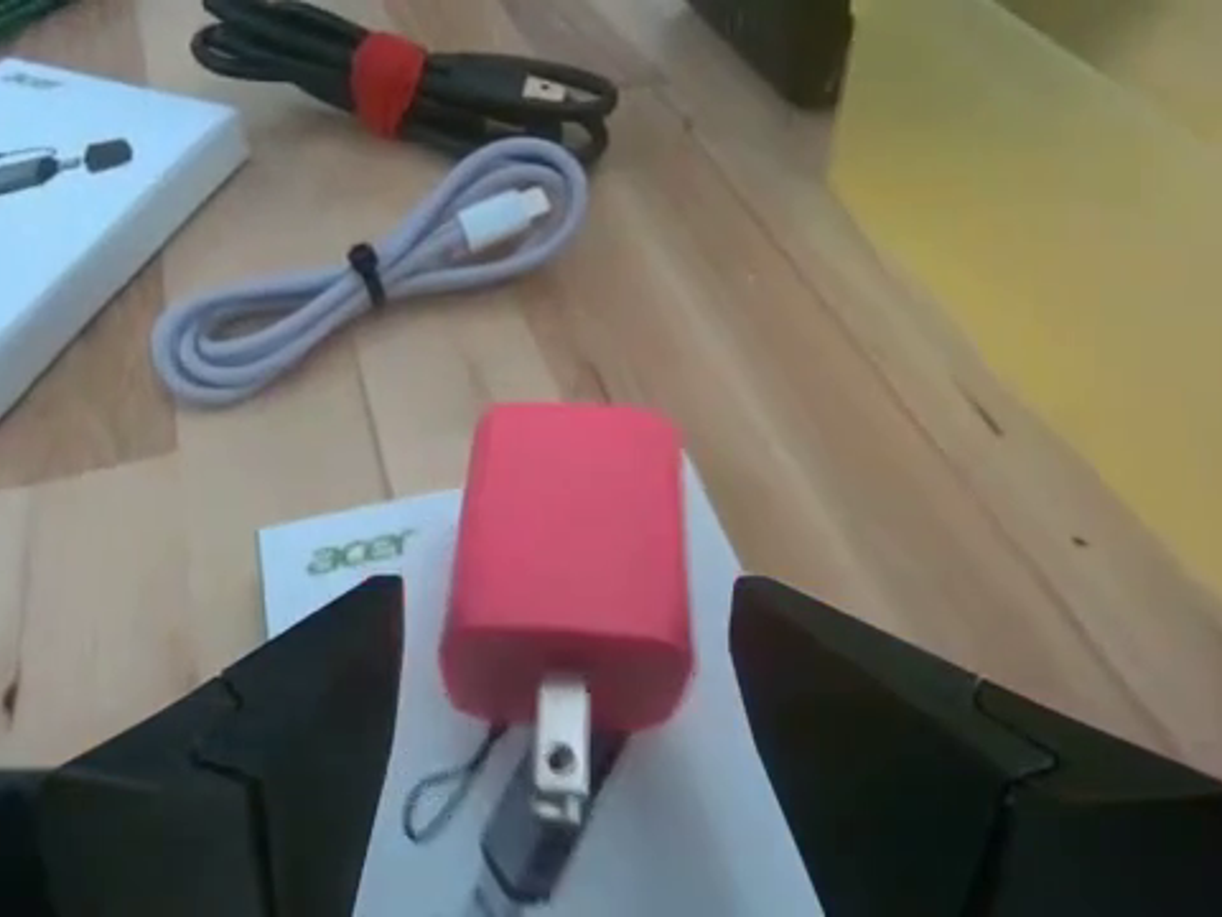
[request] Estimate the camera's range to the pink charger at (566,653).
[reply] 10.7 cm.
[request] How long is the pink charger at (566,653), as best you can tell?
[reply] 5.8 cm.
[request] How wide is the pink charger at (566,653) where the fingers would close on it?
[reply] 3.1 cm.
